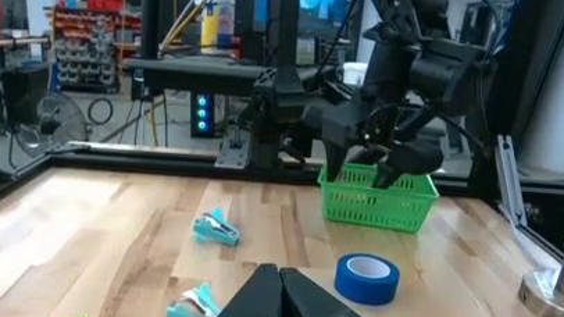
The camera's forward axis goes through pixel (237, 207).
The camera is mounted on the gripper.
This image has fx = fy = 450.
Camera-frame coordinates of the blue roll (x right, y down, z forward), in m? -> (0.129, 0.066, 0.445)
